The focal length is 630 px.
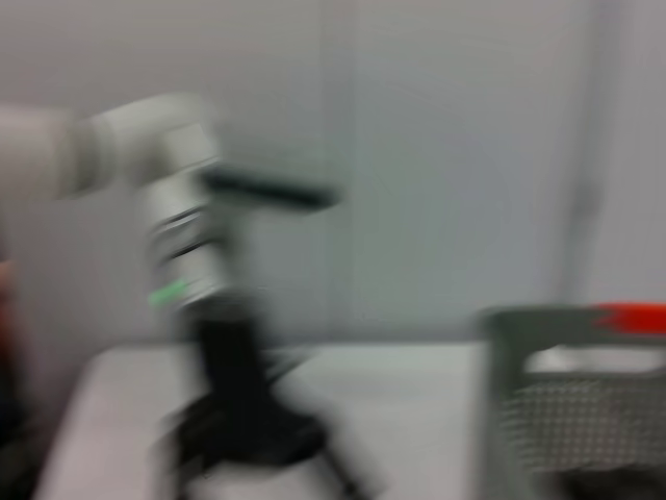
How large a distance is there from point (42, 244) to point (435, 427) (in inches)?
18.26

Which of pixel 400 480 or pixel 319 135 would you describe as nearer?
pixel 400 480

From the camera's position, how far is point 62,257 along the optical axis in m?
0.698

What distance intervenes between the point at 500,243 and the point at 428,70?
238 millimetres

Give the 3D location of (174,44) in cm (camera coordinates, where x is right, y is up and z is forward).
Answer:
(-16.5, 20.8, 63.4)

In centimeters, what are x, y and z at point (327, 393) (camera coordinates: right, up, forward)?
(-1.4, -15.8, 70.8)

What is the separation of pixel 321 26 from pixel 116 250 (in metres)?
0.330

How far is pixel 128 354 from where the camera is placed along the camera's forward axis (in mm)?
761

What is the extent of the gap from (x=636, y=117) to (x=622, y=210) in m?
0.107

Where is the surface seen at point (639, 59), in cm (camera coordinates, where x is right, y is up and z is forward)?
(31.1, 20.0, 66.0)

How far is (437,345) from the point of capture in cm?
82.7

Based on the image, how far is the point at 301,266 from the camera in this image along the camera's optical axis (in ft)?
2.488

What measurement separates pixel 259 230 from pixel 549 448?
381 millimetres

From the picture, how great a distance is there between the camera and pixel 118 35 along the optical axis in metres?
0.621

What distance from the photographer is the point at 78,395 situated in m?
0.687

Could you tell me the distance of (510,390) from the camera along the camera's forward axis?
52.7 centimetres

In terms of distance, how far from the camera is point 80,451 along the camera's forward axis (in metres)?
0.601

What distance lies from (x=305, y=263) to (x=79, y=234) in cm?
25.3

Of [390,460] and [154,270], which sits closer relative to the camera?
[390,460]

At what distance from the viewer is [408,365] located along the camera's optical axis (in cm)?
77.6
